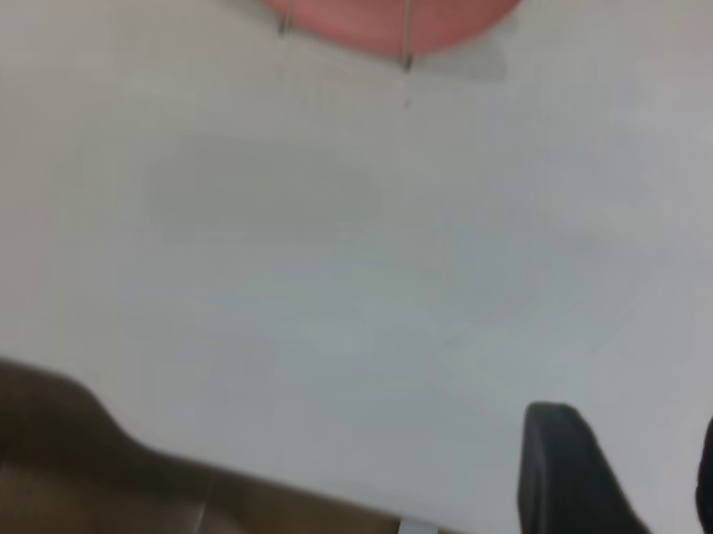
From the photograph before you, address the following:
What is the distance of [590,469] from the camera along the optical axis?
10.2cm

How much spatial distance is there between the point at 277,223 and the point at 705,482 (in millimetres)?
337

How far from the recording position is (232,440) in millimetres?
396

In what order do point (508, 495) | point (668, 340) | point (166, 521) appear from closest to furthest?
1. point (508, 495)
2. point (668, 340)
3. point (166, 521)

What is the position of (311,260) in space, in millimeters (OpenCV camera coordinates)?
(-26, -4, 436)

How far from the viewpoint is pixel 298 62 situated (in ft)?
1.58

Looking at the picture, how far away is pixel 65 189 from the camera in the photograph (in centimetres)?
43.8

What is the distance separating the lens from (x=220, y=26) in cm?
48.6

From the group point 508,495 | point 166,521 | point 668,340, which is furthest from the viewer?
point 166,521

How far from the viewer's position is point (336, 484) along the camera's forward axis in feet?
1.29

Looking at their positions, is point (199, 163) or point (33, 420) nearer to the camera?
point (199, 163)

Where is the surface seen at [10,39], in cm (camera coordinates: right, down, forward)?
(-21.7, -14.3, 46.9)

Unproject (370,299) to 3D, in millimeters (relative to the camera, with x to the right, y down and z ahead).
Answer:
(8, 19, 431)

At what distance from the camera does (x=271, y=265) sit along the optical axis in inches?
17.03

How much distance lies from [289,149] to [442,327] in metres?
0.14

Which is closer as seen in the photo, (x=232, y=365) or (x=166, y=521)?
(x=232, y=365)

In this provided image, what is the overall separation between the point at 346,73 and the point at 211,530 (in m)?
0.96

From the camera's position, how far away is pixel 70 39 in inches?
18.60

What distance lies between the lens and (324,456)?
15.62 inches

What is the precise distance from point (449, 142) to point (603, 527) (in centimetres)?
39.9

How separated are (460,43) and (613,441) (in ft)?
0.84

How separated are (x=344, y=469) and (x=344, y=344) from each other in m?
0.07

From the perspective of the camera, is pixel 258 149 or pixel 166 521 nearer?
pixel 258 149
